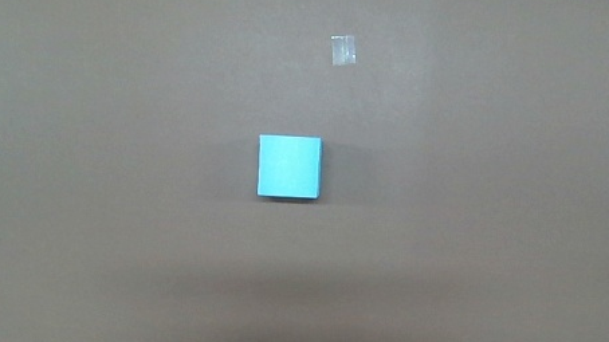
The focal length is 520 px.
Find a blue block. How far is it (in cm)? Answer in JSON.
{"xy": [289, 158], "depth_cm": 51.0}
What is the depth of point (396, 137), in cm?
56.4
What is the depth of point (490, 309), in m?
0.585
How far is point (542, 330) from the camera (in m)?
0.587
